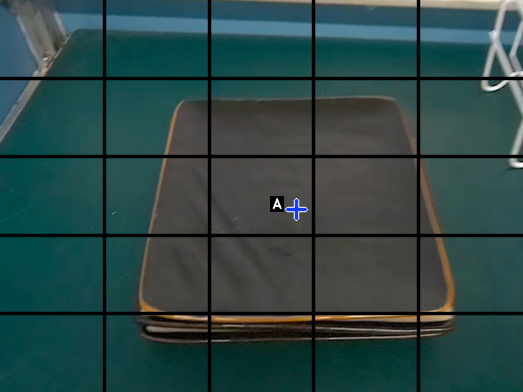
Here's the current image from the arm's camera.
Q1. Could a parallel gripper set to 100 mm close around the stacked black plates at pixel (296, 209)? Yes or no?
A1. No

